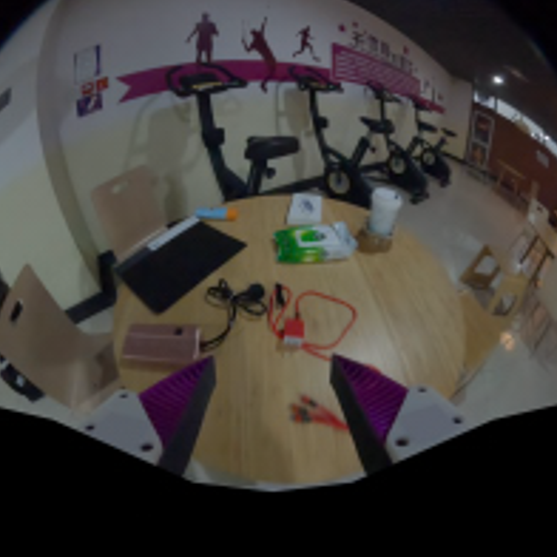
- sensor-to-round wooden tabletop near (382, 305) distance: 53cm
- depth of the spot at pixel (268, 86): 177cm
- far object the spot at pixel (342, 348) vs the spot at pixel (186, 171): the spot at pixel (186, 171)
- the round wooden tabletop near (382, 305) ↔ the spot at pixel (186, 171) distance: 193cm
- the spot at pixel (382, 268)/the spot at pixel (311, 171) closer to camera: the spot at pixel (382, 268)
- camera-to-spot at pixel (302, 80) distance: 162cm
- the spot at pixel (461, 197) z distance from camera: 325cm
